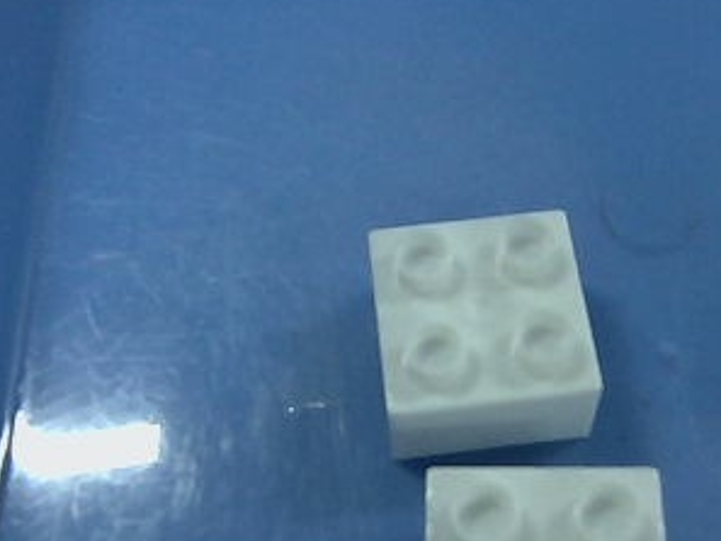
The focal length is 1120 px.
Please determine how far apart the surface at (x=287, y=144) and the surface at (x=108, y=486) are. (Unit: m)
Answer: The distance is about 0.07 meters.
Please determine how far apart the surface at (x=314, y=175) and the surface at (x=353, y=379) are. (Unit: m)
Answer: The distance is about 0.04 meters.
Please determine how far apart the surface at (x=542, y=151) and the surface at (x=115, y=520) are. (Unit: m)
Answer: The distance is about 0.10 meters.
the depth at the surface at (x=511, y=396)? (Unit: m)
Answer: Looks like 0.16 meters.
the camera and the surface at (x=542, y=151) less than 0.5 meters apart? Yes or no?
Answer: Yes
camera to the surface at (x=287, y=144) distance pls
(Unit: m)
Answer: The camera is 0.21 meters from the surface at (x=287, y=144).
